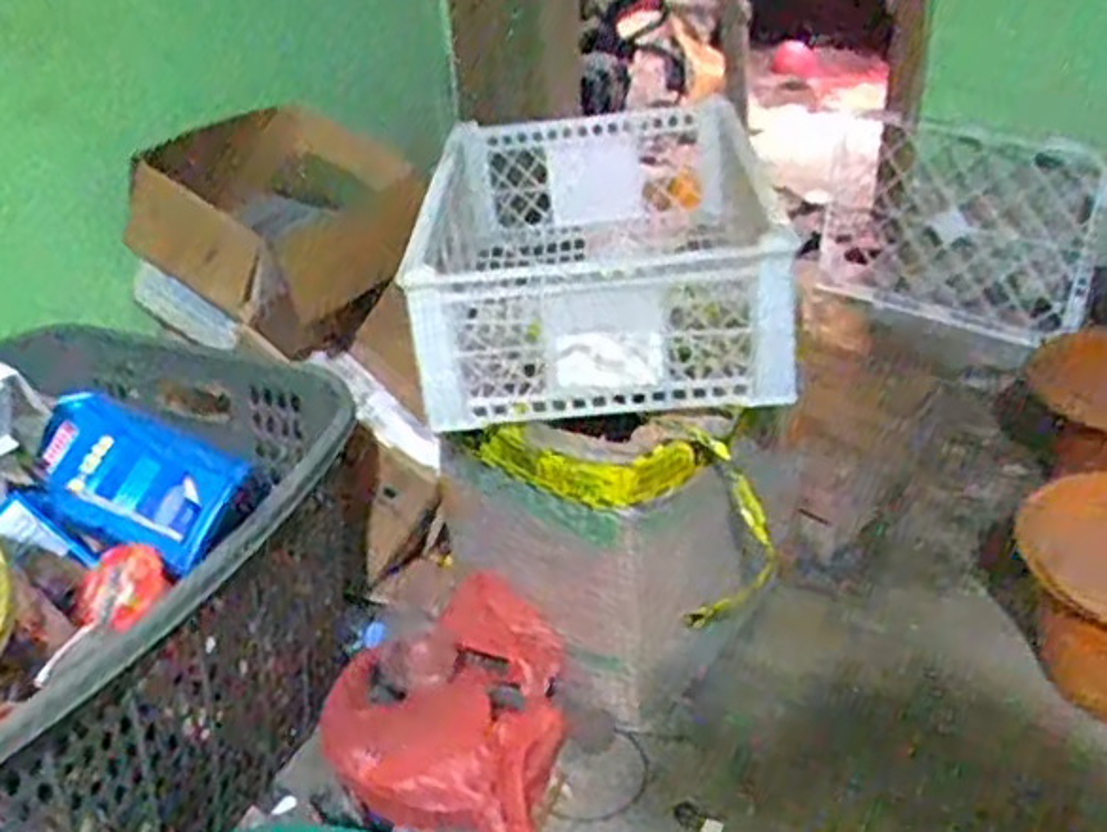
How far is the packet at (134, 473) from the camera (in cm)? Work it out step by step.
Edge pixels: (52, 409), (254, 506)
Real size ≈ 16.6 cm
Apparent size = sqrt((254 - 52)^2 + (506 - 409)^2) = 224 px
Focal length ≈ 1050 px
Depth = focal length * real size / apparent size = 1050 * 16.6 / 224 = 77.8 cm
